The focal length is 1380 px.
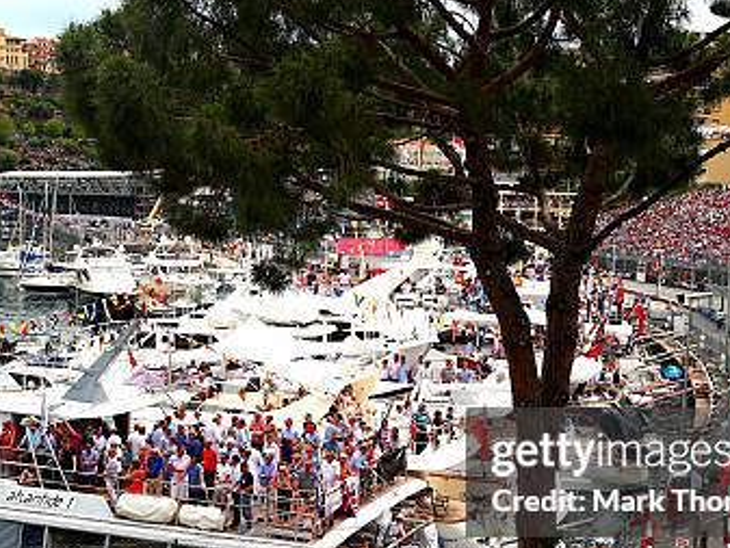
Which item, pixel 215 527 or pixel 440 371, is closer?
pixel 215 527

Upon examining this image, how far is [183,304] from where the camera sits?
7243 cm

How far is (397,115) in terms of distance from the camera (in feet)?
45.2

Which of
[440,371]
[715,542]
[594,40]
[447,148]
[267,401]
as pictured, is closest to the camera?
[594,40]

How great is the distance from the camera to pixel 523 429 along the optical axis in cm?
1315

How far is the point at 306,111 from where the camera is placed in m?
11.7

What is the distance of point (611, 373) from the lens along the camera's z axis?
3680cm

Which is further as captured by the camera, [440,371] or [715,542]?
[440,371]

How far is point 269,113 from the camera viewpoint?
12.4 metres

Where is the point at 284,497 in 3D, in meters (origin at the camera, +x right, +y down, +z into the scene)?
(-1.12, 3.11, 19.18)

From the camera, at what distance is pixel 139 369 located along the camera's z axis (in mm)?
35389

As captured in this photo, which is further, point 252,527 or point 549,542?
point 252,527

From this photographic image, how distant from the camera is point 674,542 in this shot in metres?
16.6

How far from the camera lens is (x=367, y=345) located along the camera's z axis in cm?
4273

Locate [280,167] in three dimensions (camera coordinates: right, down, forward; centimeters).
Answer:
(-78, -98, 1284)

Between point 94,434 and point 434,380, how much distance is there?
1858cm

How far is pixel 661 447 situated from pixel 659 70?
12.0 ft

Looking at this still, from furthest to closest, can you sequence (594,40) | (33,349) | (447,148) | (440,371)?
(33,349)
(440,371)
(447,148)
(594,40)

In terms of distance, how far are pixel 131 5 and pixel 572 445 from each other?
243 inches

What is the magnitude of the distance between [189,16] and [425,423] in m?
15.7

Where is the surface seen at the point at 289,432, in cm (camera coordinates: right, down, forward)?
(-131, 272, 2374)

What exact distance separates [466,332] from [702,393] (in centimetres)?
1581

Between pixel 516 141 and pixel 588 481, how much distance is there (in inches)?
148
